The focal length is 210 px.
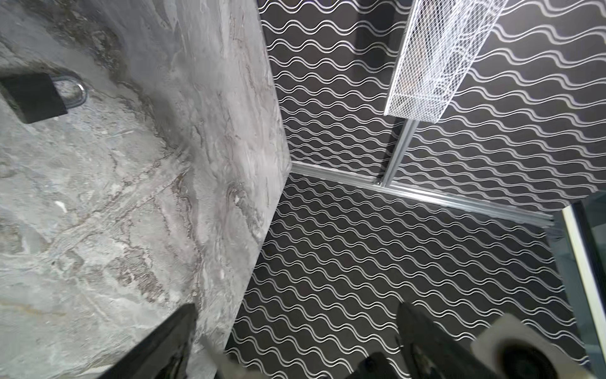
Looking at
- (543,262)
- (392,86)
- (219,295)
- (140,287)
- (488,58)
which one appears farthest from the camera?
(543,262)

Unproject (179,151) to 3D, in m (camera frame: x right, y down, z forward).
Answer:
(-0.185, -0.038, 0.332)

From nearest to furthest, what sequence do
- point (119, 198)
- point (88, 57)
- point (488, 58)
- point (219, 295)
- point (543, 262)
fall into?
point (88, 57), point (119, 198), point (488, 58), point (219, 295), point (543, 262)

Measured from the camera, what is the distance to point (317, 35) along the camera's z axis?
1.670ft

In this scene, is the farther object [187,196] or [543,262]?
[543,262]

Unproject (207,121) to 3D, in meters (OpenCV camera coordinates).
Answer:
(-0.161, -0.093, 0.379)

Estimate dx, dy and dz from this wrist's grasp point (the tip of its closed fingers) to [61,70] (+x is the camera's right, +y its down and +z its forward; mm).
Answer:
(-210, -139, 94)

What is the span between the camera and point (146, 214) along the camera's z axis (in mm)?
297

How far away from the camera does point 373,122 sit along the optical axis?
0.663 meters

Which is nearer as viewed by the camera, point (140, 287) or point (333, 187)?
point (140, 287)

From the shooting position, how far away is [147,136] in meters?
0.277

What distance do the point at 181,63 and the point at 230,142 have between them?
17.7cm

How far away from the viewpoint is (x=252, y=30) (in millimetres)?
453

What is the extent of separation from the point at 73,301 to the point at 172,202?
14.6 centimetres

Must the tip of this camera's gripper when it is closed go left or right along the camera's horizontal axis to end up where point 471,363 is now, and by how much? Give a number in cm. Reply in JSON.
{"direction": "right", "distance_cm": 4.9}

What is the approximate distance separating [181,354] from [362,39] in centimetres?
57.8

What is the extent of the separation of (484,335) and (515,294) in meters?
0.761

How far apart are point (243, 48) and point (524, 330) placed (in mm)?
513

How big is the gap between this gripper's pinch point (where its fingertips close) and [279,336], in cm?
69.2

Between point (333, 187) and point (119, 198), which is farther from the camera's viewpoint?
point (333, 187)

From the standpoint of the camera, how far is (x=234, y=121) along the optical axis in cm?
45.5

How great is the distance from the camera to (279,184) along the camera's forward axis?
809 millimetres

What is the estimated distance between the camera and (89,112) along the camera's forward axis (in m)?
0.213

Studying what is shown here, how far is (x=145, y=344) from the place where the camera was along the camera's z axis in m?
0.066

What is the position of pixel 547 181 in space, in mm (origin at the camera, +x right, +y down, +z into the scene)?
(732, 14, 621)

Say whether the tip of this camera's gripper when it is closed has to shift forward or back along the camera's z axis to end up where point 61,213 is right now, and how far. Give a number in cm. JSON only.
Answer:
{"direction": "forward", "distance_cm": 11.4}

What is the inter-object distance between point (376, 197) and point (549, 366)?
78.8 centimetres
